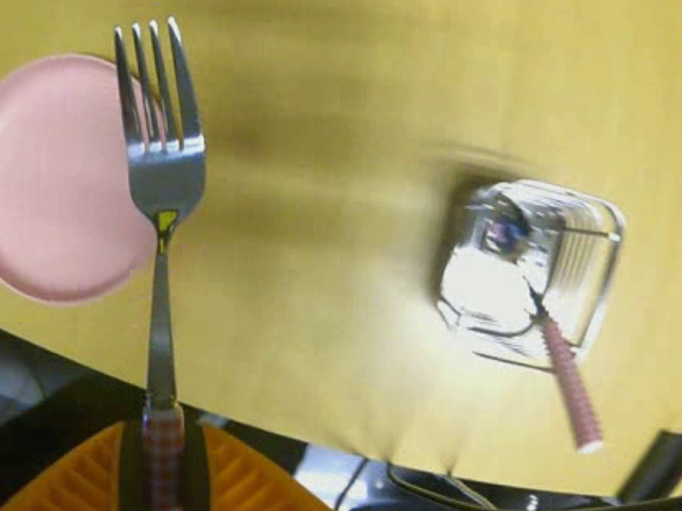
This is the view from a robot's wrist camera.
How much distance separates the camera from the bench at (352, 40)?
=> 35.4cm
Check whether the distance from the camera to the point at (452, 69) exceeds 19cm.
=> yes
How far off is the pink plate at (48, 181) from whoever took this picture?
=> 37.8cm
Depth reading at the point at (354, 391)?
=> 37.8cm
what depth is the point at (303, 82) at
=> 35.9cm
